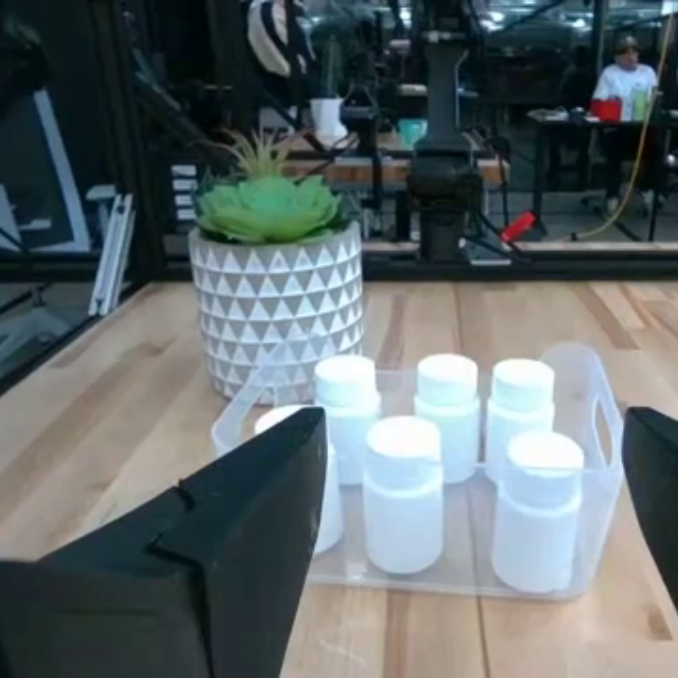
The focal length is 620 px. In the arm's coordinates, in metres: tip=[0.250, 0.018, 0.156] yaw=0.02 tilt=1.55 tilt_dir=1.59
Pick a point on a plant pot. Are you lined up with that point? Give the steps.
Plant pot: at (279, 300)
Going straight down, the gripper lands: below the picture
Offset right in the picture ≈ -0.122 m
Offset up in the picture ≈ 0.320 m
Picture right, in the arm's axes = (cos(yaw), sin(yaw)) = (cos(0.02), sin(0.02)) = (1.000, 0.020)
Picture up, in the arm's axes = (-sin(yaw), cos(yaw)) = (-0.020, 1.000)
Move = offset right · picture right + offset up · picture up = -0.122 · (1.000, 0.020) + 0.320 · (-0.020, 1.000) = (-0.128, 0.318) m
Goal = tip + move = (0.250, 0.018) + (-0.128, 0.318) = (0.122, 0.336) m
Length of the move = √((-0.128)² + 0.318²) = 0.343 m
Lined up (within 0.02 m)? 0.343 ≥ 0.02, so no
